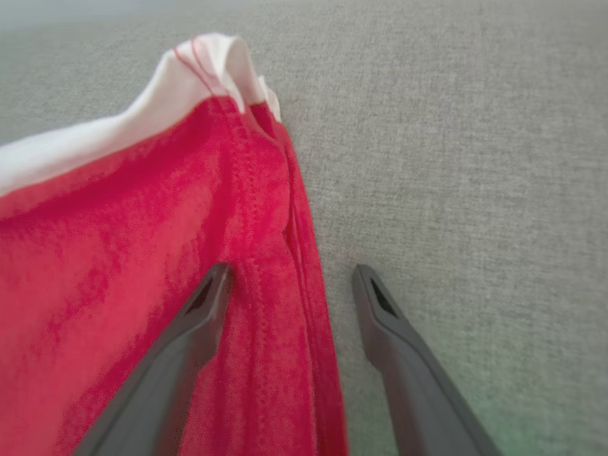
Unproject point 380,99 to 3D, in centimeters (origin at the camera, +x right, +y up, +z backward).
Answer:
(3.2, 5.4, -13.2)

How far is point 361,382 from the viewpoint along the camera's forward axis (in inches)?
3.62

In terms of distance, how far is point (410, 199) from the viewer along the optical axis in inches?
4.40

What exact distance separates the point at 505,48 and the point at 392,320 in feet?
0.43

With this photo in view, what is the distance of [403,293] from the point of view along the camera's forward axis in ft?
0.33

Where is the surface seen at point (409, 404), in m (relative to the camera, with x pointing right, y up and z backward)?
(0.022, -0.037, -0.065)

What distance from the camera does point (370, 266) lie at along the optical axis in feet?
0.34

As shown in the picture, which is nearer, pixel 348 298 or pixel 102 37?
pixel 348 298

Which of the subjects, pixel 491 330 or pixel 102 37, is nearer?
pixel 491 330

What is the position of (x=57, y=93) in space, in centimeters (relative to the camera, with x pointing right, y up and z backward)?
(-13.5, 7.4, -16.3)

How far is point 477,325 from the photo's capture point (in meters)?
0.10

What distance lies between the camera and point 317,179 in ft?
0.39

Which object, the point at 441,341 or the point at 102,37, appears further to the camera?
the point at 102,37

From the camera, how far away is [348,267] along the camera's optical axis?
104mm

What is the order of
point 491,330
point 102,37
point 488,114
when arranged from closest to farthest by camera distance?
point 491,330
point 488,114
point 102,37

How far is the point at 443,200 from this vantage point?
11.0cm

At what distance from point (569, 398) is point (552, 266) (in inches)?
1.48

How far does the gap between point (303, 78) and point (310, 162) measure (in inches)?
1.93

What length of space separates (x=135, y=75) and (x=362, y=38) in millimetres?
117

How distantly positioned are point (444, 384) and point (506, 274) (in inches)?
2.00

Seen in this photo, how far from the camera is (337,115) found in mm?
131

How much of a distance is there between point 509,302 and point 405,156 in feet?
0.20

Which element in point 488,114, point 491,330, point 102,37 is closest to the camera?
point 491,330
